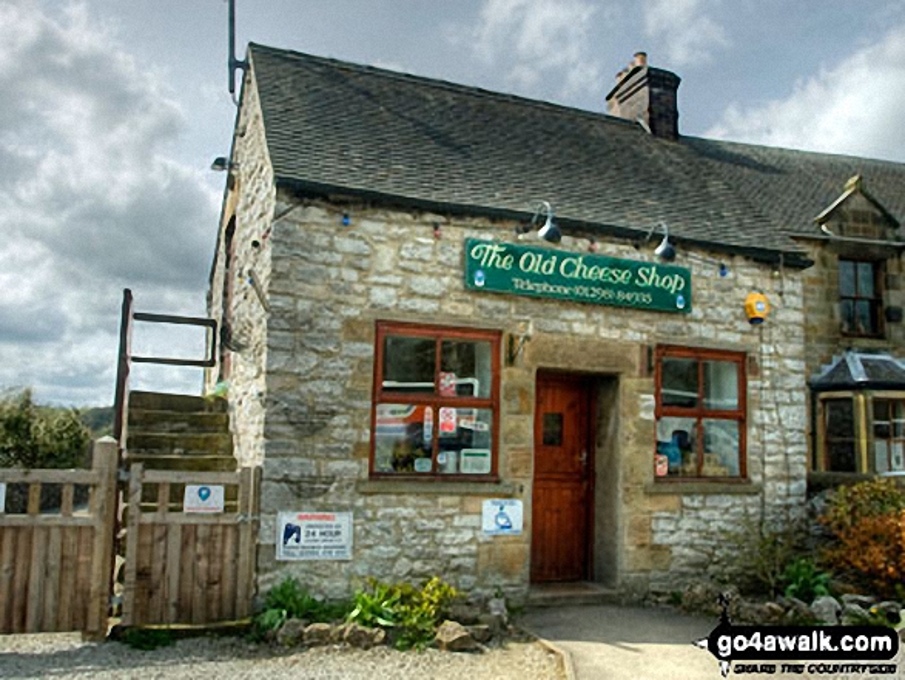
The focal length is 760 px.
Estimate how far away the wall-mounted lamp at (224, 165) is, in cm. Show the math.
Edges: (210, 164), (236, 164)
Real span ≈ 32.7 cm
Apparent span = 236 - 210 = 26 px
Distance from the camera = focal length * real span / apparent span = 760 * 32.7 / 26 = 955.8 cm
